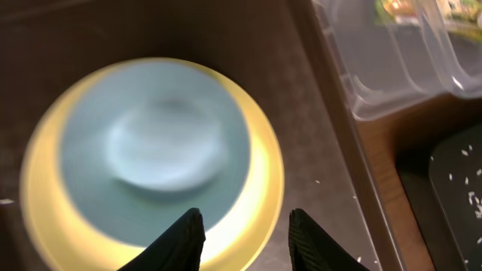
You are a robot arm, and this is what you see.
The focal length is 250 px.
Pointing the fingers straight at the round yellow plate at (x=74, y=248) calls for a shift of 13 cm to the left and 8 cm down.
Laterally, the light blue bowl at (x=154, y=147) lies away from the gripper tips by 7 cm to the left.
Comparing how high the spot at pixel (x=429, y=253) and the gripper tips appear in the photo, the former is lower.
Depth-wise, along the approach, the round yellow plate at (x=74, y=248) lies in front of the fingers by 6 cm.
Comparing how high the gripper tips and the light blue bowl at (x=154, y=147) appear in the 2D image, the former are lower.
